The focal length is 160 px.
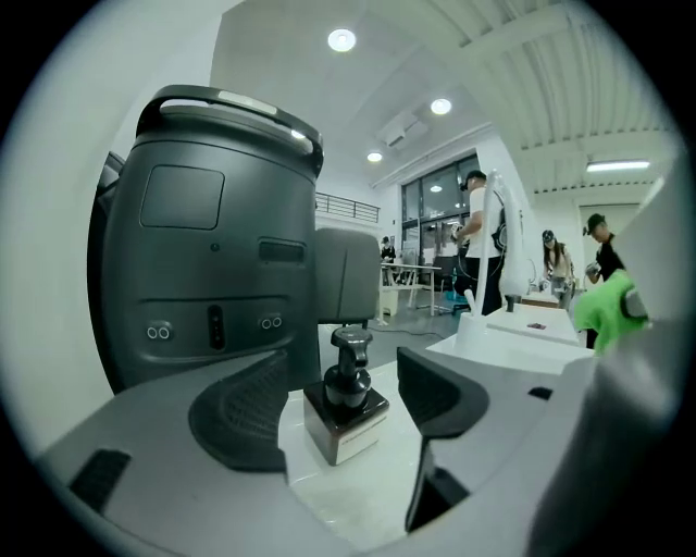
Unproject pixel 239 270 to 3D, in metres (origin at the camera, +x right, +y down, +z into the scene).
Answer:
(-0.210, -0.007, 0.292)

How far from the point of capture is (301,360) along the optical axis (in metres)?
0.40

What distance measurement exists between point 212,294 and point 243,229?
0.461 ft

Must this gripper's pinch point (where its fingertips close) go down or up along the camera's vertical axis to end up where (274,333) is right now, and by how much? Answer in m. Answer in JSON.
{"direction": "down", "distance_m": 0.084}

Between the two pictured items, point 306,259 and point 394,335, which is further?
point 394,335

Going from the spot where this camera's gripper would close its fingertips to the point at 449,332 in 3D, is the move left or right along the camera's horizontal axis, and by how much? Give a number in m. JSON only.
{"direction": "right", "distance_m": 1.171}

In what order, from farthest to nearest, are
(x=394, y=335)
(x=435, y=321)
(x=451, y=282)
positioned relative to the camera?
1. (x=451, y=282)
2. (x=435, y=321)
3. (x=394, y=335)

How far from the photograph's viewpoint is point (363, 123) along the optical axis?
359.7 centimetres

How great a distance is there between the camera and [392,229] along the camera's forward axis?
6058 mm

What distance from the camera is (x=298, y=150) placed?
0.35 m

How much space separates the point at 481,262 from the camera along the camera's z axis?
0.28 meters

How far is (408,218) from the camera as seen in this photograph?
5659mm

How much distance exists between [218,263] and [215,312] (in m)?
0.09

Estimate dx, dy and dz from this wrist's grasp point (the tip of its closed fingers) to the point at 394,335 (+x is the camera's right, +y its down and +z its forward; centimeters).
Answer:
(49.3, 58.6, 148.0)

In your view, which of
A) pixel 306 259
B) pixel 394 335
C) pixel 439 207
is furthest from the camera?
pixel 439 207

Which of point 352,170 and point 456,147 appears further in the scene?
point 352,170

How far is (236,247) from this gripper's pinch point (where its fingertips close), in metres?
0.30

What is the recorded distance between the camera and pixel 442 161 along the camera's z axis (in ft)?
12.92

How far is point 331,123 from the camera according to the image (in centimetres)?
358.9

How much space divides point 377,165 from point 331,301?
21.173 feet

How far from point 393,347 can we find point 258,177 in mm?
1466

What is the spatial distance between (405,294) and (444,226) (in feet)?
10.73

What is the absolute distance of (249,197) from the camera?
0.30m

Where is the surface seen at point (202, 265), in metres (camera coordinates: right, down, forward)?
(-0.262, -0.014, 0.245)

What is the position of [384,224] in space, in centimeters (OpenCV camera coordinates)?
(156.8, -198.3, 636.4)

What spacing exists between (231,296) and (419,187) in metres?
6.39

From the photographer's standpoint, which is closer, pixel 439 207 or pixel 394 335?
pixel 394 335
